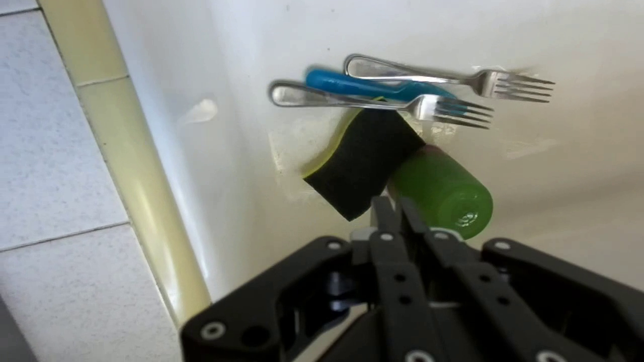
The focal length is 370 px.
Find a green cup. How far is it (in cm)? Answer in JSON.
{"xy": [443, 185], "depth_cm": 31.4}
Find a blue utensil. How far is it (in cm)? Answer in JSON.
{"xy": [372, 89], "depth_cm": 36.5}
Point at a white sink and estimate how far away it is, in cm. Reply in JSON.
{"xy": [236, 200], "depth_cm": 31.1}
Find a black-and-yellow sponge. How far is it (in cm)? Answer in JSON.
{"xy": [367, 161], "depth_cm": 39.1}
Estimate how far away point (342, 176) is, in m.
0.394
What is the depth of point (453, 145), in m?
0.404
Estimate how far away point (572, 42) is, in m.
0.378
